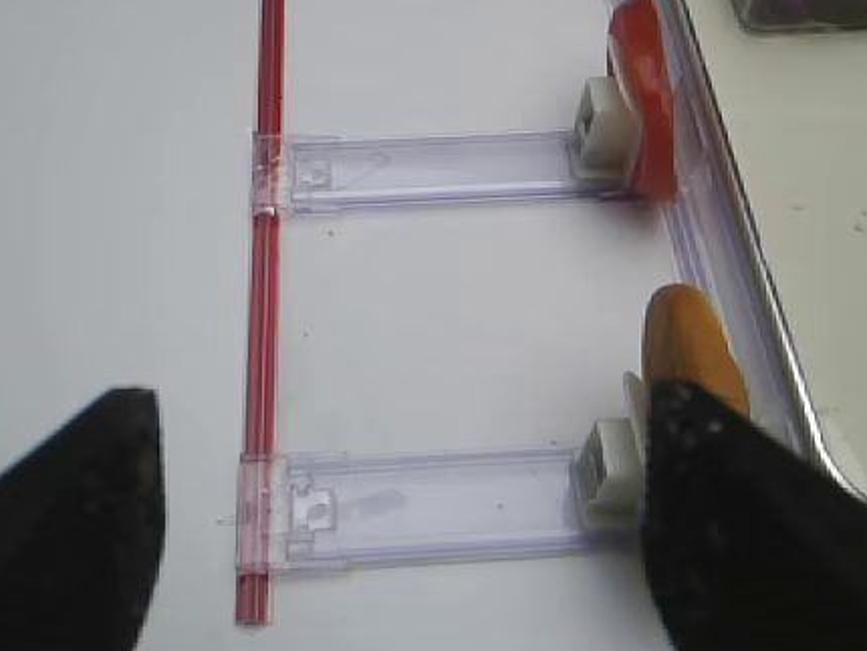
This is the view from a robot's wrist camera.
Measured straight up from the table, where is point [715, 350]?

9.0 cm

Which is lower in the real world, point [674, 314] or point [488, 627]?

point [488, 627]

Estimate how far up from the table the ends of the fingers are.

21.4 cm

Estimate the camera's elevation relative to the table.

33.1 cm

